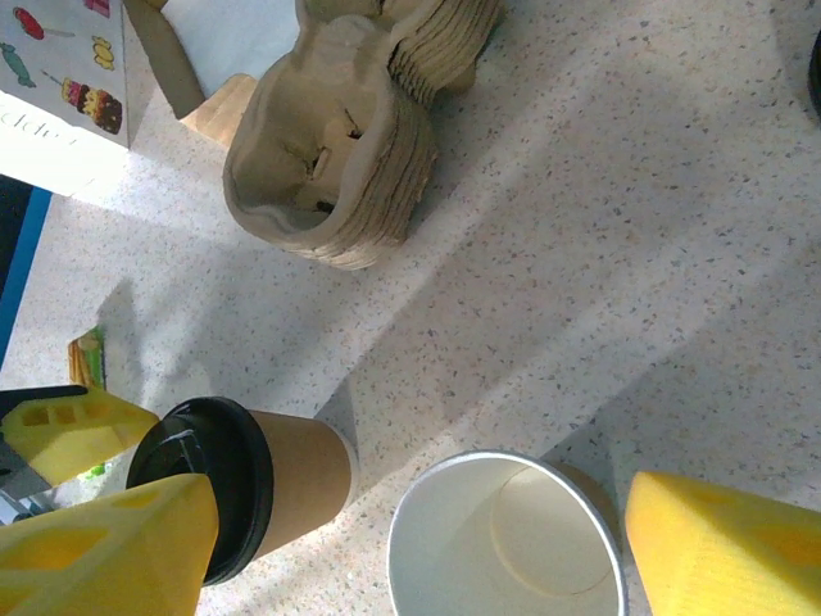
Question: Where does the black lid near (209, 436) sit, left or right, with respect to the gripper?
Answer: left

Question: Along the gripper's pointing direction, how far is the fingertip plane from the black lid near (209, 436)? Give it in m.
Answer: 0.111

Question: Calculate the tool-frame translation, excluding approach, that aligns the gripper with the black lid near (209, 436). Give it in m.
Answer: left by 0.094; down by 0.079

